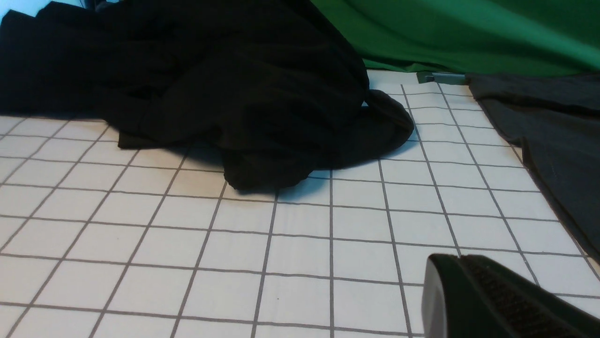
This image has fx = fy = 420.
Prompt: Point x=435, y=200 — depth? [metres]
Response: 0.368 m

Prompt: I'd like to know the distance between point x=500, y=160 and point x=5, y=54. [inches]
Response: 20.8 in

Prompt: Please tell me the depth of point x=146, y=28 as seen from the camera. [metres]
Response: 0.459 m

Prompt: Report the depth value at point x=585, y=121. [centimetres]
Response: 48.0 cm

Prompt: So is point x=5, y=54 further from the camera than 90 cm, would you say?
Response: no

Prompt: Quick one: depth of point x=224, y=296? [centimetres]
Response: 27.7 cm

